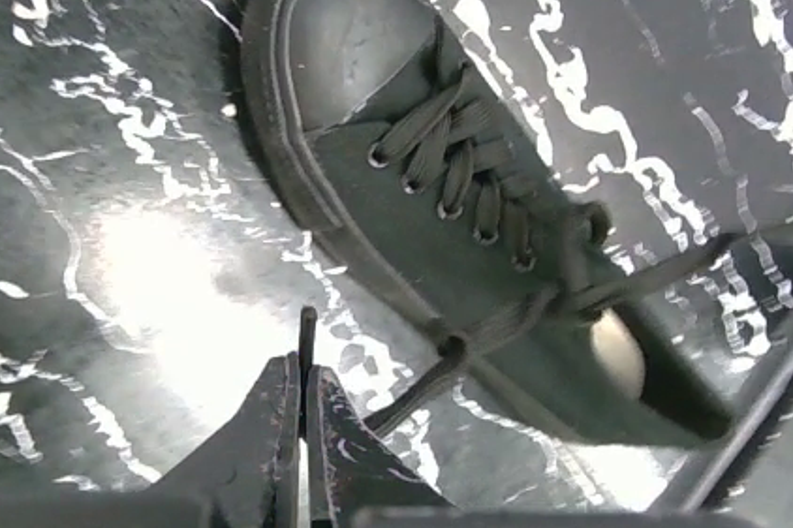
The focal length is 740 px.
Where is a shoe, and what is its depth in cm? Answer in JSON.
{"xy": [414, 177], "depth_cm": 26.1}
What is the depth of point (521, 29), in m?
0.33
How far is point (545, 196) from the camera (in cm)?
27.4
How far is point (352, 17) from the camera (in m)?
0.25
